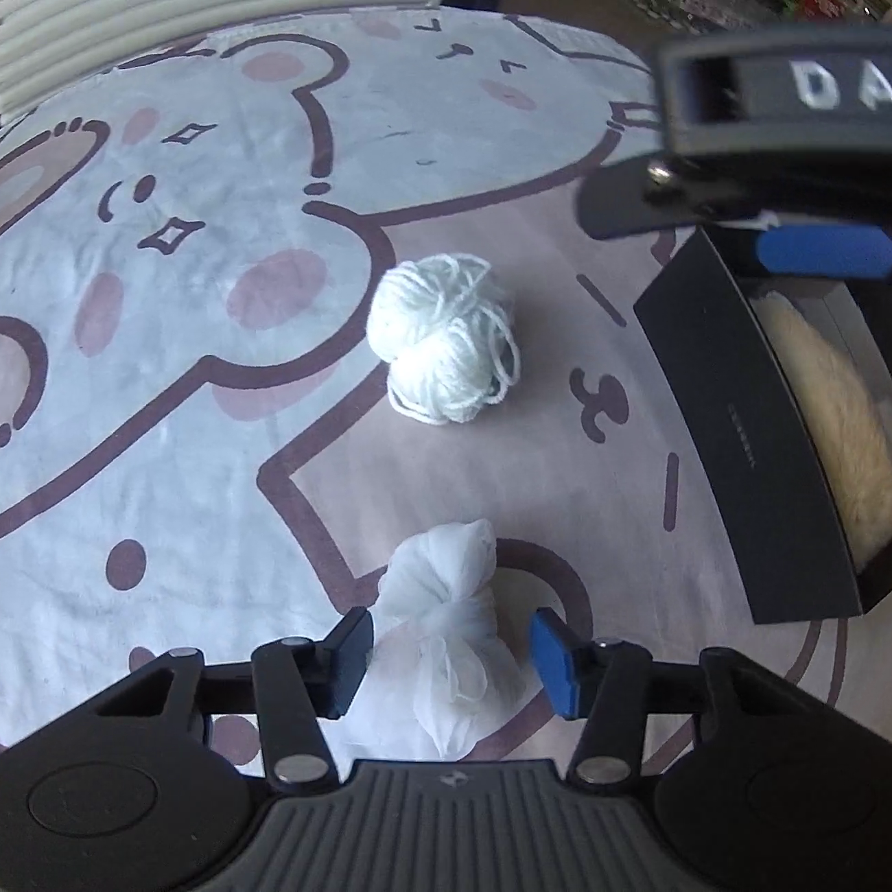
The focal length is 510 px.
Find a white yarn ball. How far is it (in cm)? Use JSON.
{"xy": [440, 320], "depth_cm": 17.6}
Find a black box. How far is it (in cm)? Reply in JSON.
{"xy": [718, 360], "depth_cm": 19.9}
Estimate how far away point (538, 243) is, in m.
0.246
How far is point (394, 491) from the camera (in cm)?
20.2
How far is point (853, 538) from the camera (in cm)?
16.4
